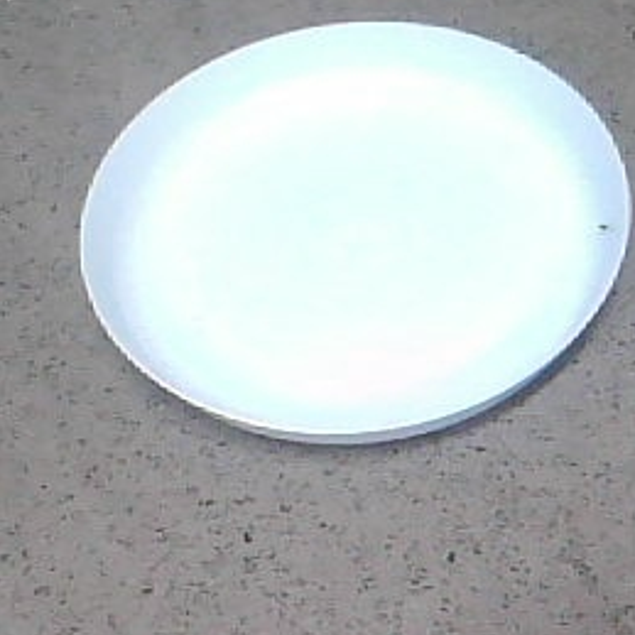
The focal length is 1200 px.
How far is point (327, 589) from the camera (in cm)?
35.0
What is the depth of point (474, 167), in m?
0.428
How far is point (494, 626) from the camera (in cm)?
34.0
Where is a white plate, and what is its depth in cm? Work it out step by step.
Pixel: (356, 413)
Endpoints: (79, 234), (628, 234)
Span in pixels = 628 - 79 = 549 px
Actual span: about 18.3 cm
Distance from the camera = focal length * actual span / span in pixels = 1200 * 18.3 / 549 = 40.0 cm
